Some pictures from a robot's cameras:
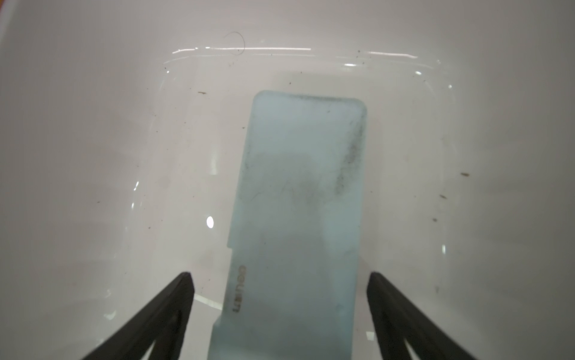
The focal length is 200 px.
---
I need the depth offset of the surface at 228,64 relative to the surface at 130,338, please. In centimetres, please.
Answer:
8.1
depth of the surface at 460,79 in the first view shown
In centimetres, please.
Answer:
11.8
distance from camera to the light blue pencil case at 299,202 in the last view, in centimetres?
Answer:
9.4
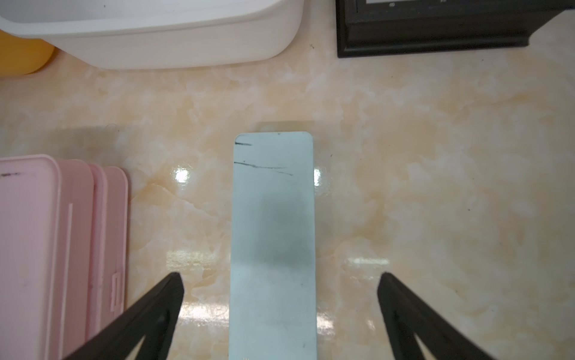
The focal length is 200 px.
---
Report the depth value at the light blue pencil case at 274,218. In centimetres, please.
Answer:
15.6
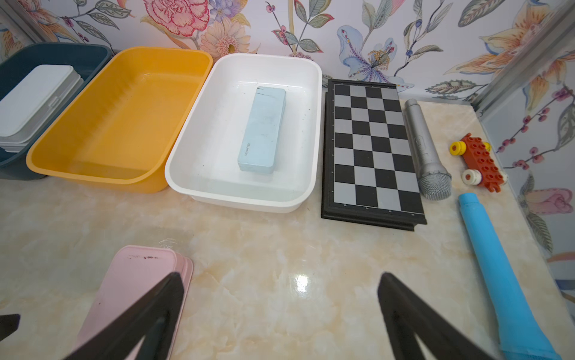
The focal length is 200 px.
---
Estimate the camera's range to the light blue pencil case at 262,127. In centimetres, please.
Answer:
39.2
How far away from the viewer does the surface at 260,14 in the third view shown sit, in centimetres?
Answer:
44.5
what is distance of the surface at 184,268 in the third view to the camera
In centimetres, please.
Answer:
29.9
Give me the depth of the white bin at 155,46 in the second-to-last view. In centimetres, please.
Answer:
15.7
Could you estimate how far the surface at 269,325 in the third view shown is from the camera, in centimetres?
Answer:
28.6
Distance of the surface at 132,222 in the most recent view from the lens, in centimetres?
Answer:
36.5
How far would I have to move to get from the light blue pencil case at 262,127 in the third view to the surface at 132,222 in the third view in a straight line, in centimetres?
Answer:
28.8
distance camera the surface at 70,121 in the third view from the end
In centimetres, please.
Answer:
11.0
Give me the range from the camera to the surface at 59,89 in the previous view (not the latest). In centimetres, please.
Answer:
21.7
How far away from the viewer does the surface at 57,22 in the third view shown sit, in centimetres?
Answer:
54.6
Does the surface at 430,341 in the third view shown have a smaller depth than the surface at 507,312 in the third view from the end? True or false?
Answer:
true
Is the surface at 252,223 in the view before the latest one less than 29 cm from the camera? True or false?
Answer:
true
